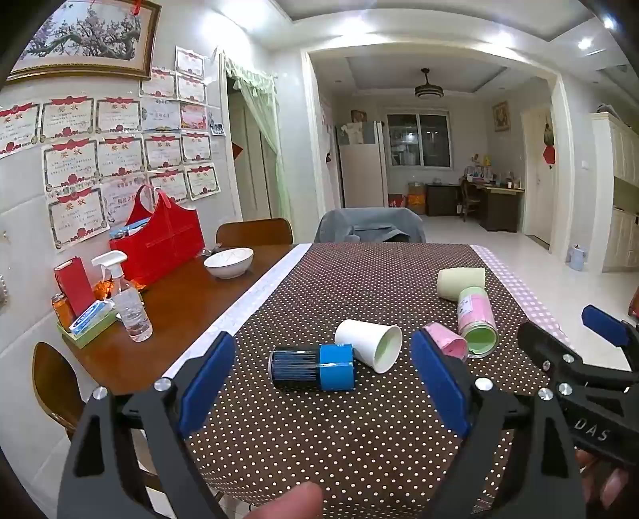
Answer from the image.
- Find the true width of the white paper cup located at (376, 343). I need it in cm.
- The width across the white paper cup located at (376, 343) works out to 5.9 centimetres.
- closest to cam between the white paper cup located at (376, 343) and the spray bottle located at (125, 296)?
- Looking at the white paper cup located at (376, 343) and the spray bottle located at (125, 296), what sits nearer the lens is the white paper cup.
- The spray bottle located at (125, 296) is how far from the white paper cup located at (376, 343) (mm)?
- The spray bottle located at (125, 296) lies at a distance from the white paper cup located at (376, 343) of about 525 millimetres.
